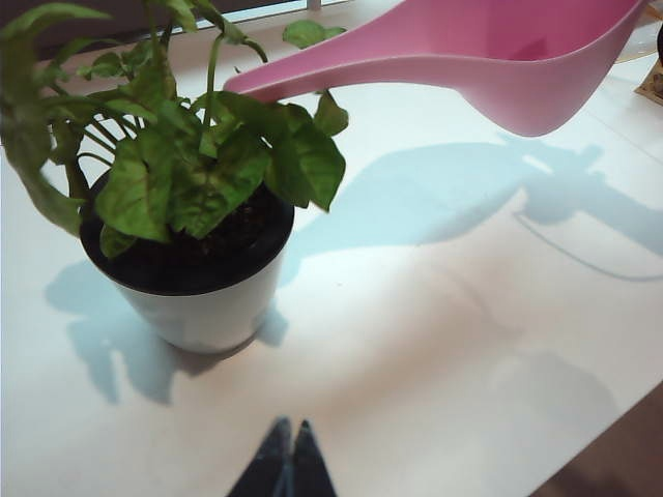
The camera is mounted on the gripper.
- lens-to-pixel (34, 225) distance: 44.3 cm
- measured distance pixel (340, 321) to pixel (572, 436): 20.2 cm
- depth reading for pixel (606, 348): 41.9 cm
